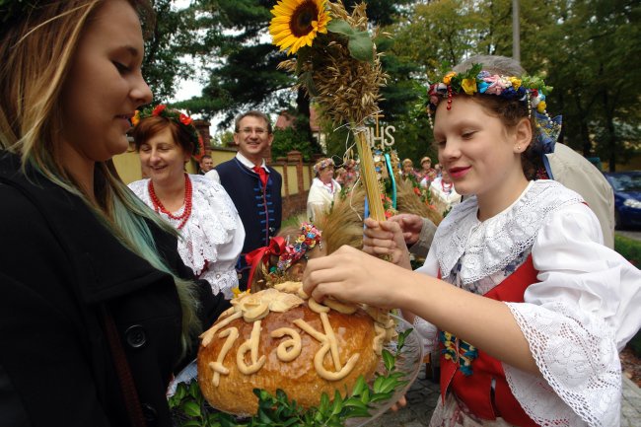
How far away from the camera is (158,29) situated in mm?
12383

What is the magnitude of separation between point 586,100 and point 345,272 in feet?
84.2

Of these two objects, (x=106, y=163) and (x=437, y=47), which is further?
(x=437, y=47)

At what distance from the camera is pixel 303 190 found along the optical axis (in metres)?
20.7

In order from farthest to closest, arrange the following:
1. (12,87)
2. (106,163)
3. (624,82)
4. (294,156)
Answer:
(294,156) > (624,82) > (106,163) > (12,87)

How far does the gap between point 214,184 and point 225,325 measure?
8.38 feet

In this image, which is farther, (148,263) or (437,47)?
(437,47)

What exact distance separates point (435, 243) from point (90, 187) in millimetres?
1402

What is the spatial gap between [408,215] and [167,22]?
477 inches

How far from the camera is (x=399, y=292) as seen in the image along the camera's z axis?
1.29 metres

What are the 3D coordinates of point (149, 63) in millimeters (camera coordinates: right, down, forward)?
(-4661, -4083, 12477)

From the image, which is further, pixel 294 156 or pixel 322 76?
pixel 294 156

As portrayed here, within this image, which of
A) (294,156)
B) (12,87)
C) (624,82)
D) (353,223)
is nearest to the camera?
(12,87)

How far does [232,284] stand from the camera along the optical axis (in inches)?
137

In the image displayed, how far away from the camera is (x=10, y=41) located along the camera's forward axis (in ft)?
3.59

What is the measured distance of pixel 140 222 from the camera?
1.52 m

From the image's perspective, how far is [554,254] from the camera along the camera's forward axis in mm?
1385

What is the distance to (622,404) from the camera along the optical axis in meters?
3.89

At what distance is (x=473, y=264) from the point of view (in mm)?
1684

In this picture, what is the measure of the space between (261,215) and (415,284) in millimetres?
4050

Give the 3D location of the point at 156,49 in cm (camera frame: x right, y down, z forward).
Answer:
(-452, -451, 1261)

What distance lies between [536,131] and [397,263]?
778mm

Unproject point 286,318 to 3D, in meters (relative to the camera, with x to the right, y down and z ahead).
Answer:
(-0.10, 0.31, 1.38)
